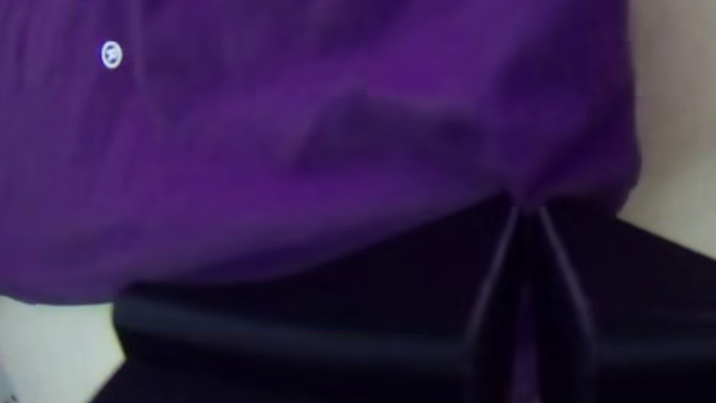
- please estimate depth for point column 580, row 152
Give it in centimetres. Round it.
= 10
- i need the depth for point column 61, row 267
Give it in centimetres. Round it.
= 24
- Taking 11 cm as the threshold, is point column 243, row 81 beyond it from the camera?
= Yes.
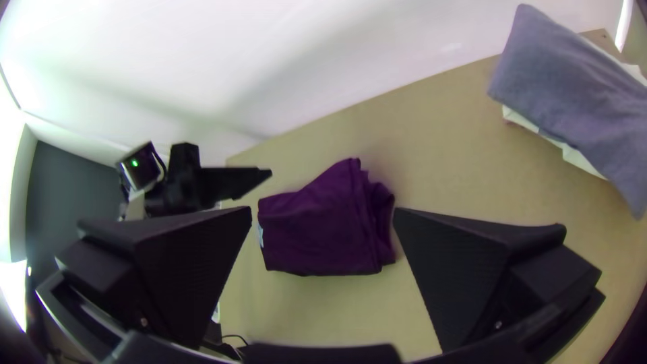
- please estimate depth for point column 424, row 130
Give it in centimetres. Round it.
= 37
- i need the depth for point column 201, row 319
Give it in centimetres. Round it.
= 6
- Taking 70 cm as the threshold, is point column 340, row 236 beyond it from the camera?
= No.
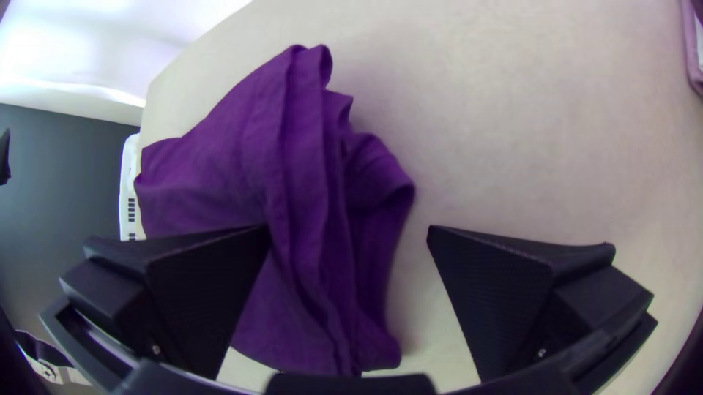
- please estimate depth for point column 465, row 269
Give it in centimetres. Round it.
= 8
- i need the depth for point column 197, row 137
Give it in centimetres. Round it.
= 14
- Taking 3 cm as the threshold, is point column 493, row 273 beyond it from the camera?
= Yes.
